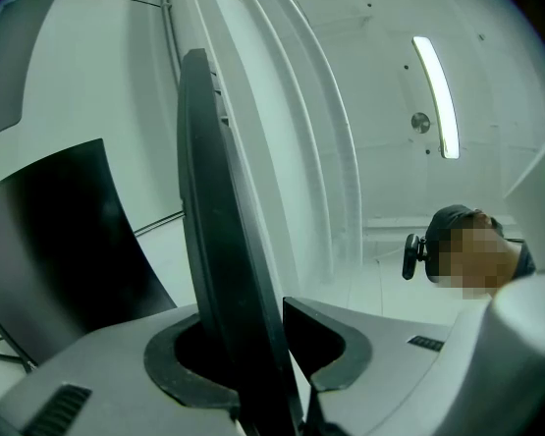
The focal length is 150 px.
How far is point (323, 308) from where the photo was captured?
0.269 feet

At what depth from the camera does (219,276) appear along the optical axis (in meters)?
0.058

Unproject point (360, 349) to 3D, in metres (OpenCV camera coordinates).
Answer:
(0.036, 0.050, 0.042)

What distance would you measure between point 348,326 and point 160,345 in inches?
3.40

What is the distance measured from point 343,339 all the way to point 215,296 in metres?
0.059

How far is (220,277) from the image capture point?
0.058 m

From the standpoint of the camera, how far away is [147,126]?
0.541 meters

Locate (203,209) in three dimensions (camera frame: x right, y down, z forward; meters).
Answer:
(-0.031, -0.004, 0.062)

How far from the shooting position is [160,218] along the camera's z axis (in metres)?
0.510

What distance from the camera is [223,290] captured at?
0.188ft

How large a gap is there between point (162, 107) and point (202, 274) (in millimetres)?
993

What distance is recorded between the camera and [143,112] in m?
0.516

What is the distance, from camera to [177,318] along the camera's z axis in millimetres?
62

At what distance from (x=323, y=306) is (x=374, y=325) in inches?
1.37

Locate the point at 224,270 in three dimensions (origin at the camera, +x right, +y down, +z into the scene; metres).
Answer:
(-0.021, 0.023, 0.060)

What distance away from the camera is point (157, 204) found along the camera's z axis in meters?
0.511
